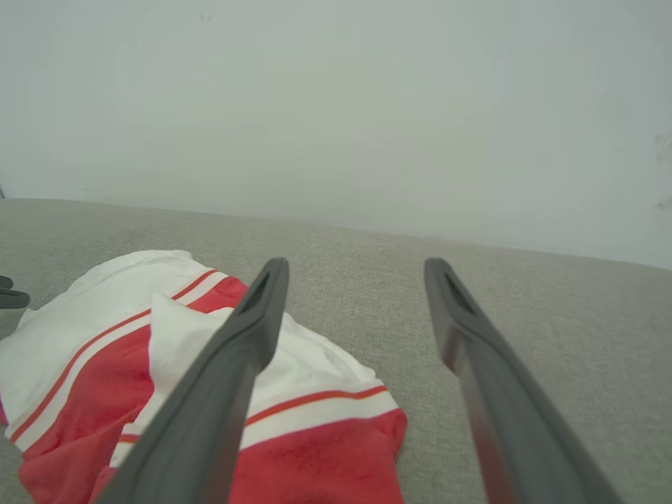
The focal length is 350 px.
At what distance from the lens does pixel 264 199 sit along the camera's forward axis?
65.7 cm

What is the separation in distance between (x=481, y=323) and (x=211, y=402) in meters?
0.060

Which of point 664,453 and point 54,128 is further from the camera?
point 54,128

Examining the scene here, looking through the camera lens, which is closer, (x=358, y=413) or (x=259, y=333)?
(x=259, y=333)

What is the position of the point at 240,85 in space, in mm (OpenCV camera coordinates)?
(-158, -277, 567)

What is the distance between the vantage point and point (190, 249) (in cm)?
37.4

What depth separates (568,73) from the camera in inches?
17.67

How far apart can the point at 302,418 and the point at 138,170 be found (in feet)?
2.341

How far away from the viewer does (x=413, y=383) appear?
8.72 inches

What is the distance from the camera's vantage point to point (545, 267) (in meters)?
0.358

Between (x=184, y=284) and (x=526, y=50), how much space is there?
0.520m

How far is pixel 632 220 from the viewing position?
0.514m

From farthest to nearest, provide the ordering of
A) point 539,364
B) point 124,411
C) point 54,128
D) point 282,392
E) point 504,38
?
1. point 54,128
2. point 504,38
3. point 539,364
4. point 124,411
5. point 282,392

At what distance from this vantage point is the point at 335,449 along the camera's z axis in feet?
0.462

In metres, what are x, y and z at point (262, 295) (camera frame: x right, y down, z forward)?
(-0.020, 0.012, 0.093)

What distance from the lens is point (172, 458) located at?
0.187 feet

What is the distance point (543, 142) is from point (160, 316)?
0.553 m

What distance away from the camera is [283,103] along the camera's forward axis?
56.4 cm

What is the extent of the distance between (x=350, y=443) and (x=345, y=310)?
142 millimetres

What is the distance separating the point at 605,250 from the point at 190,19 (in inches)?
30.59

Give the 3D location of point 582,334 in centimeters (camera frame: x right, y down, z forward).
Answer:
(19.9, 6.7, 26.2)

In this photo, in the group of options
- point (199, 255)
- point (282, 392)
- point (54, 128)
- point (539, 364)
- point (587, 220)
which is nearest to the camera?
point (282, 392)

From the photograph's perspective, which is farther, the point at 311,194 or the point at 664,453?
the point at 311,194
